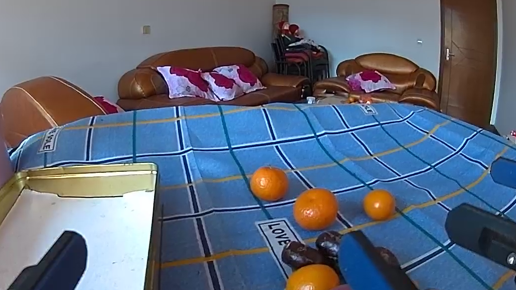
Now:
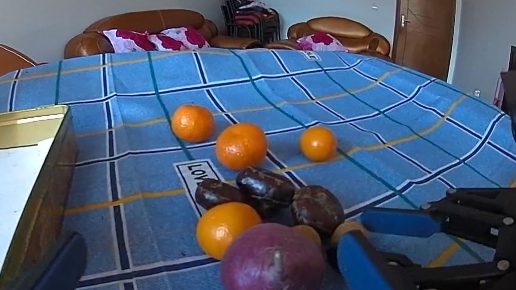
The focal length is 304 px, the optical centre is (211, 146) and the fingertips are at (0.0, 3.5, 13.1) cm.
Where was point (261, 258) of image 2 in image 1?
out of view
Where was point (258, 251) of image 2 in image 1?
out of view
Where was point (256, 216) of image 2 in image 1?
[335, 275]
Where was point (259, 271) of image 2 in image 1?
out of view
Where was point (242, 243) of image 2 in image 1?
out of view
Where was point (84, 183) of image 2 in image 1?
[175, 238]
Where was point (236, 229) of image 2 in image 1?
[321, 287]
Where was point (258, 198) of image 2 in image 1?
[334, 259]
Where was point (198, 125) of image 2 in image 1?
[275, 186]
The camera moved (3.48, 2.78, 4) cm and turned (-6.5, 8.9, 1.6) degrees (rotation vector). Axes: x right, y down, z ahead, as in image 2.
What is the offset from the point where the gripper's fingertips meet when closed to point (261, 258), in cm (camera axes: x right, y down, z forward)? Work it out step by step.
Match in image 1: out of view, so can't triangulate
Estimated depth: about 12.5 cm
Right of the camera: about 2.2 cm
Down from the camera: about 4.9 cm
Offset = (right, down, depth) - fingertips = (2.2, 4.9, 12.5) - (0.0, 3.5, 13.1) = (2.2, 1.4, -0.6) cm
Would closing now pinch that exact spot? maybe
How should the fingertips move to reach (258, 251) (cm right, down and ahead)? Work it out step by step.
Match in image 1: out of view, so can't triangulate
Estimated depth: about 12.9 cm
Right of the camera: about 2.1 cm
Down from the camera: about 4.7 cm
Offset = (right, down, depth) - fingertips = (2.1, 4.7, 12.9) - (0.0, 3.5, 13.1) = (2.1, 1.2, -0.2) cm
Would closing now pinch that exact spot? maybe
